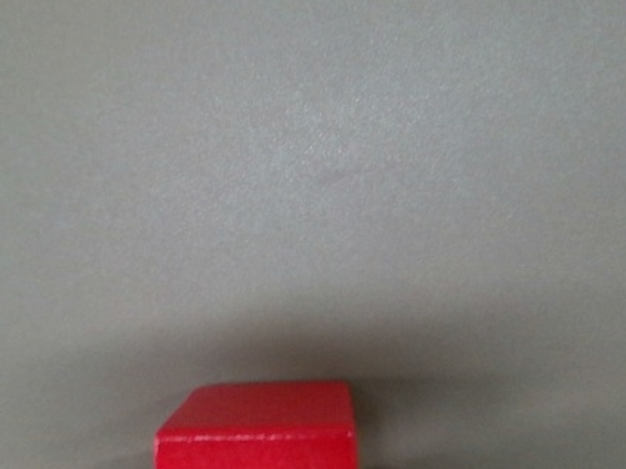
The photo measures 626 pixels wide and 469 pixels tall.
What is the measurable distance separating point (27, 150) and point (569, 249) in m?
0.173

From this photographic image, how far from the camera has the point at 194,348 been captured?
0.179m

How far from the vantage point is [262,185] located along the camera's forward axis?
18.1cm

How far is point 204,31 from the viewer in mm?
184

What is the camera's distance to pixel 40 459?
178 millimetres

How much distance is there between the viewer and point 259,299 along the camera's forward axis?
0.179 meters

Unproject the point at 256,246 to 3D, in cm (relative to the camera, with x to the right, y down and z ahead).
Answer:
(-1.8, 0.4, 18.0)

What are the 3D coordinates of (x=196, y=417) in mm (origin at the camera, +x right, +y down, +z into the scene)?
(-28, 43, 131)

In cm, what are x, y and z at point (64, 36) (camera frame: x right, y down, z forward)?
(-8.0, -6.4, 18.4)

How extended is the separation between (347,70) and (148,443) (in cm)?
13.4

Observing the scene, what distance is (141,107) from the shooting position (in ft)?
0.600

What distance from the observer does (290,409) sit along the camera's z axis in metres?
0.138

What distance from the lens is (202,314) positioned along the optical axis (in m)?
0.179

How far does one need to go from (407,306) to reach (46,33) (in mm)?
145

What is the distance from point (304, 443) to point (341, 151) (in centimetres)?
9.4

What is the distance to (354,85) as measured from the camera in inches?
7.17

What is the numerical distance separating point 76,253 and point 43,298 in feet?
0.060

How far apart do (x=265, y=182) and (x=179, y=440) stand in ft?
0.288
